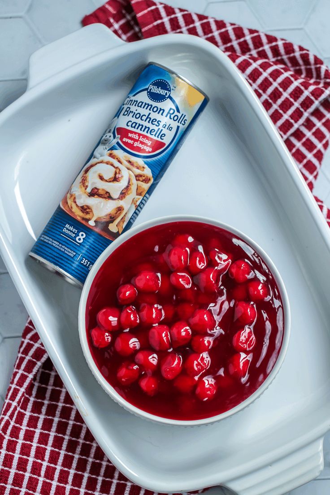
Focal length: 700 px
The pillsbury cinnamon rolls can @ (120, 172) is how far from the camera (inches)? 24.0
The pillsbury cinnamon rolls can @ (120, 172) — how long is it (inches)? 7.9
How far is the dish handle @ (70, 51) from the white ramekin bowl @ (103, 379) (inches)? 11.7
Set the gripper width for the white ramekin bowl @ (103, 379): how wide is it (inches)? 6.9
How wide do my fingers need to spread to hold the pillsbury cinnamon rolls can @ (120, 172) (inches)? 2.4
